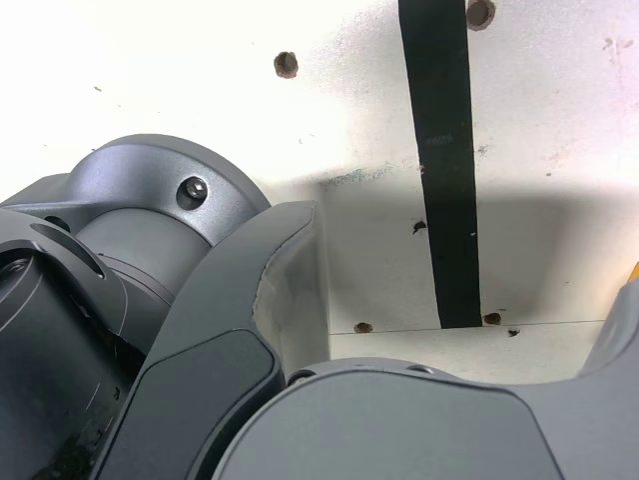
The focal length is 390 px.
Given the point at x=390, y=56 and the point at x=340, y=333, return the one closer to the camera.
point at x=390, y=56

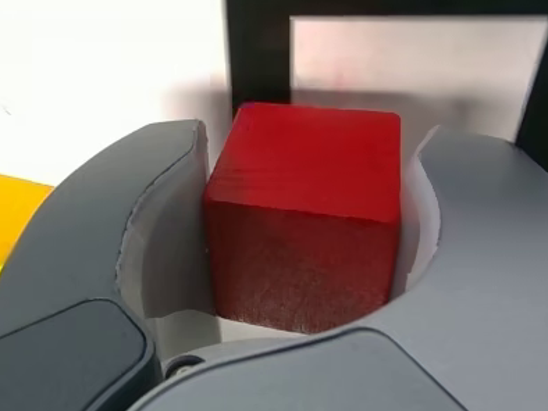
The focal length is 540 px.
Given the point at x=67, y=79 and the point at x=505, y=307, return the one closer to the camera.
point at x=505, y=307

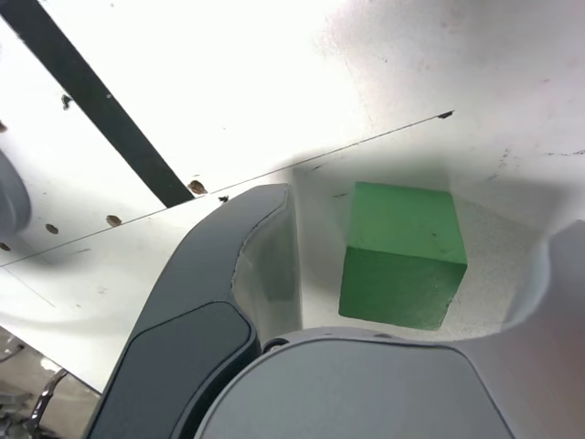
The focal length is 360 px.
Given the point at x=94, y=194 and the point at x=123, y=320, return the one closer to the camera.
point at x=94, y=194

